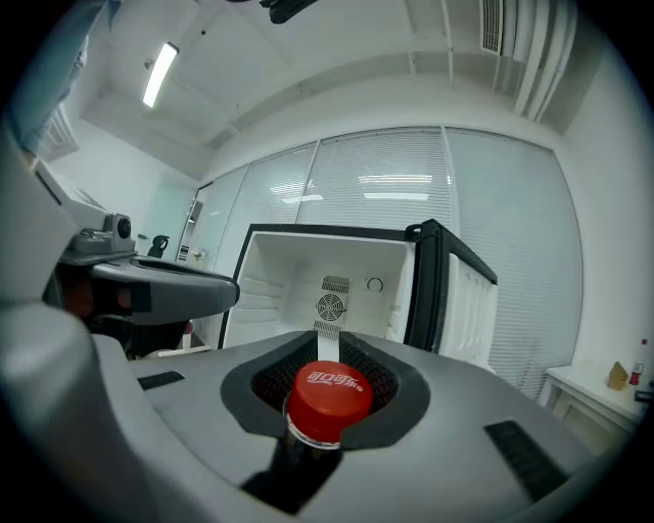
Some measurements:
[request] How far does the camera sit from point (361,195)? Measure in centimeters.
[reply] 101.9 centimeters.
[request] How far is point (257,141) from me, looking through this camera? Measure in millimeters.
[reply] 1860 millimeters.
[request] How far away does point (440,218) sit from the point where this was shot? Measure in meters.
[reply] 0.776 meters.
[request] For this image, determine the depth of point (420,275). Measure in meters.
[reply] 0.211 meters.
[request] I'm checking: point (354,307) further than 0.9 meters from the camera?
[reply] No.
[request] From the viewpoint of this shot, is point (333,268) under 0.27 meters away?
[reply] No.
